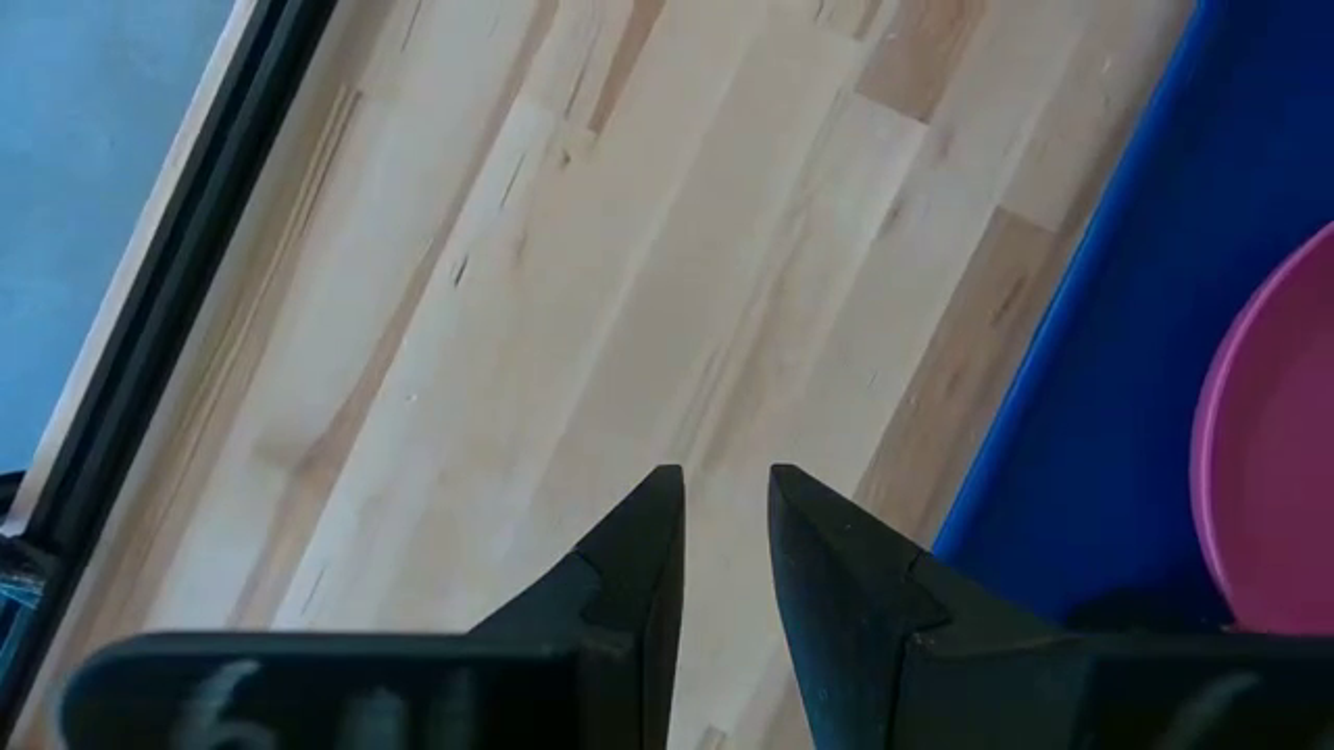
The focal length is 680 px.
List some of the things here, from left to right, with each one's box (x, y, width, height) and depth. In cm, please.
blue plastic bin: [936, 0, 398, 627]; 30.8 cm
pink plate: [1190, 223, 144, 412]; 29.3 cm

